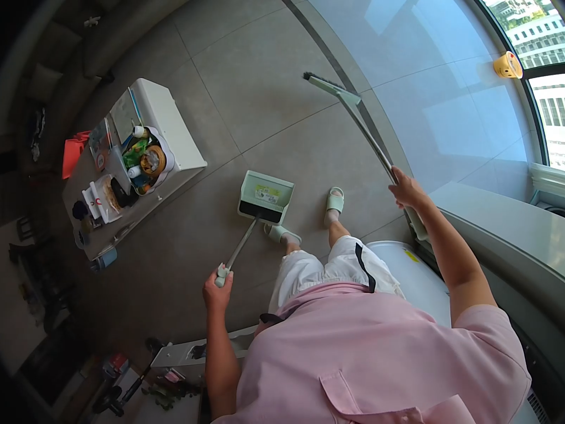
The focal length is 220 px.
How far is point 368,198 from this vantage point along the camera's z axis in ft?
3.969

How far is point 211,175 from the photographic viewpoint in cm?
121.0

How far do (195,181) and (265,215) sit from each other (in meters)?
0.472

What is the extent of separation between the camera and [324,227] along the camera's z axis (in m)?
1.245

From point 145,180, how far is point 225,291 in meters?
0.708

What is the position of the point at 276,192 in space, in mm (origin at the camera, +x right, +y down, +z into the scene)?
(-34, -107, 1189)

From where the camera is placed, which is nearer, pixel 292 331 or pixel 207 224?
pixel 292 331

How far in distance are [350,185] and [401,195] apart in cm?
77.3

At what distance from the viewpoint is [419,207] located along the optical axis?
39.4cm

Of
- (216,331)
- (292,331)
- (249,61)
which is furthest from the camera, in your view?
(249,61)

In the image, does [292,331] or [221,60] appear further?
[221,60]

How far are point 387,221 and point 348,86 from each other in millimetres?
828

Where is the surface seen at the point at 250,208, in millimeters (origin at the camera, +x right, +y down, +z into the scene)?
(-165, -17, 1116)

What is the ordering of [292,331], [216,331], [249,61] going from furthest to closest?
[249,61]
[216,331]
[292,331]

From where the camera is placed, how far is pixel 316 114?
1.144m

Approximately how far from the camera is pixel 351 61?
1005 mm

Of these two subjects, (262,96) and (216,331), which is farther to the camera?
(262,96)

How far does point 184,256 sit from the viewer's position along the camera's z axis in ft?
4.603

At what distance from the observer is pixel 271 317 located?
38.9 cm

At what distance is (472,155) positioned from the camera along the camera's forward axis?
1.012m

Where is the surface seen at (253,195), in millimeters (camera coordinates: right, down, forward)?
(-161, -91, 1183)

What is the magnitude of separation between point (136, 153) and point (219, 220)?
632mm

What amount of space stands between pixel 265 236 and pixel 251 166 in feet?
1.375
